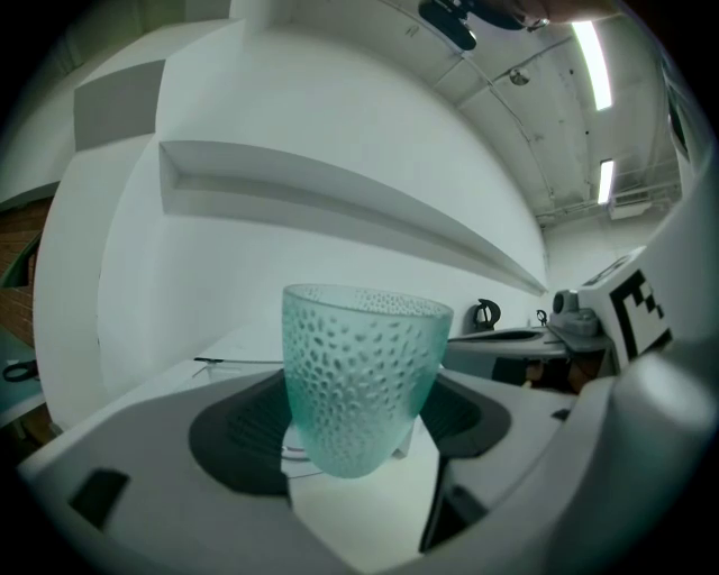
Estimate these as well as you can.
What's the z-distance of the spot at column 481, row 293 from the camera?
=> About 100.4 cm.
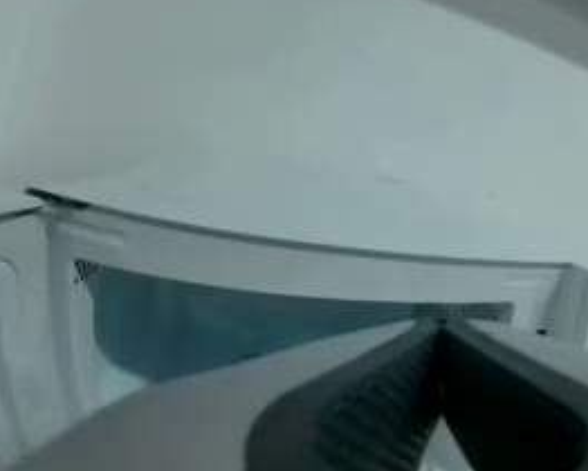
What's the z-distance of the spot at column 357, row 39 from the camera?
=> About 41.5 cm.
